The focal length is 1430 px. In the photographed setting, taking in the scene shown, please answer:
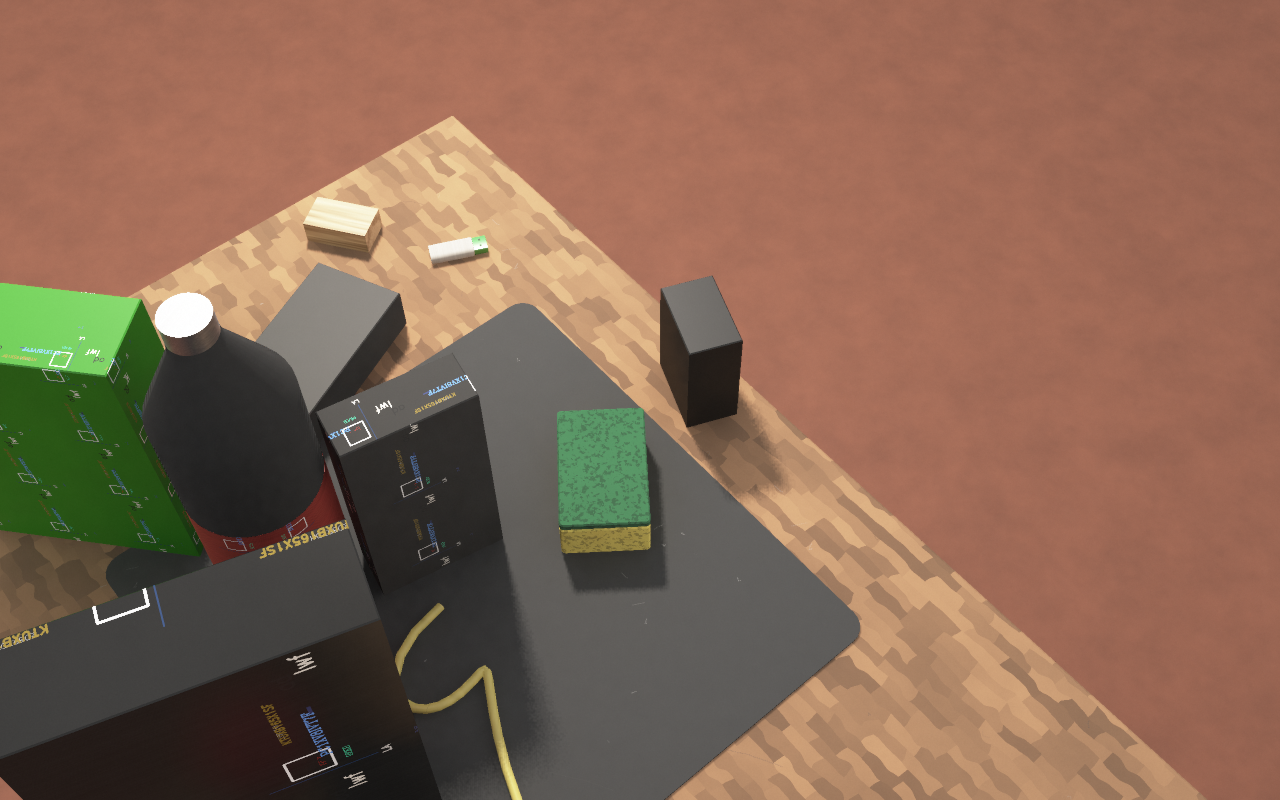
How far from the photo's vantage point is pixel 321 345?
42.50 inches

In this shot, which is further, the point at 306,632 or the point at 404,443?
the point at 404,443

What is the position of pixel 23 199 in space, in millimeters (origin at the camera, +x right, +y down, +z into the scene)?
(-912, -296, 2114)

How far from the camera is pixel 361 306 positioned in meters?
1.101

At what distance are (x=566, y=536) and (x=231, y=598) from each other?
35.5 cm

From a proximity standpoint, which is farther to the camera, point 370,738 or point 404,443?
point 404,443

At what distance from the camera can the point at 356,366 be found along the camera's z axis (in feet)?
3.560

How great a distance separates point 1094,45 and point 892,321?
68.1 centimetres

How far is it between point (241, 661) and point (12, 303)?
1.146ft

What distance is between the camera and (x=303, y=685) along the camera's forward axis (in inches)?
26.92

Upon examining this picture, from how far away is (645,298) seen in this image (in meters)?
1.156

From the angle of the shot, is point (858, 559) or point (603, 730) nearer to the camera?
point (603, 730)

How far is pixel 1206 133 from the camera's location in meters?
2.177

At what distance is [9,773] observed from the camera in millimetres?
639

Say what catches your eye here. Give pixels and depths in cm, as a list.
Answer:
- bottle [234,435]: 78.1 cm

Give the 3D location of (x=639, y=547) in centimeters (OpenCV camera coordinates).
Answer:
(0.0, 10.5, 101.4)

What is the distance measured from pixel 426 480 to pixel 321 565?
0.241m

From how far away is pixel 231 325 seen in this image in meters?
1.143
